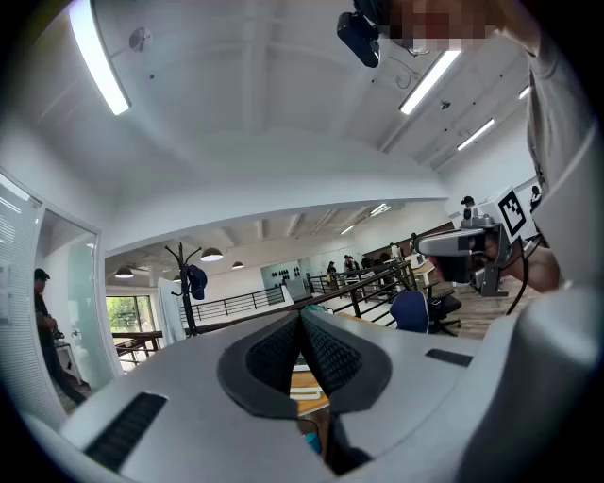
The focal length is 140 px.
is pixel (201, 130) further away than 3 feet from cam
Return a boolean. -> True
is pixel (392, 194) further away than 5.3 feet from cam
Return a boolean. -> True
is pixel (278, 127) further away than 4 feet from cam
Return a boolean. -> True
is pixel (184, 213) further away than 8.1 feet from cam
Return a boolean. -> False
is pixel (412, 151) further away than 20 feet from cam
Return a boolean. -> False
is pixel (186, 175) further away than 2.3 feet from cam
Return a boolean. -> True
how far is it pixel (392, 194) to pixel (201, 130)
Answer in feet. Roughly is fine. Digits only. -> 11
